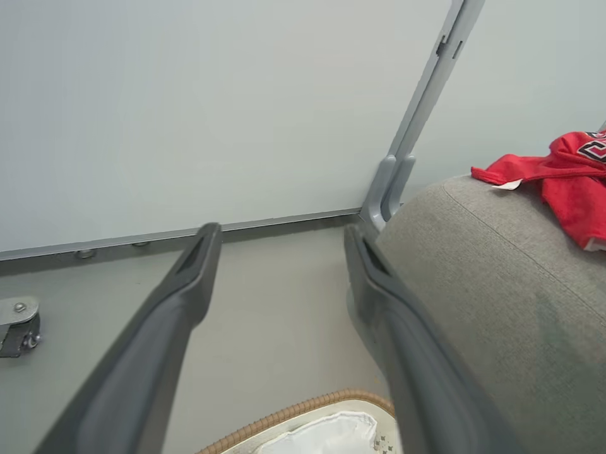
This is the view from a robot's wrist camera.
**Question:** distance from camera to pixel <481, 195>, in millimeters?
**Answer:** 448 mm.

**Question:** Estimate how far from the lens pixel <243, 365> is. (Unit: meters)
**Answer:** 0.513 m.

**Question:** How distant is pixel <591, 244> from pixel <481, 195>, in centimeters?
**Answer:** 13.2 cm.

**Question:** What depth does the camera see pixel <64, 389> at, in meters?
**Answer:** 0.411 m.

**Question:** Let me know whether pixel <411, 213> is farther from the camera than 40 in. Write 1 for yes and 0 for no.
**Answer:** 0

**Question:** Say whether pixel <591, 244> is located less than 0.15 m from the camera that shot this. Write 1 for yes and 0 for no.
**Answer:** 0

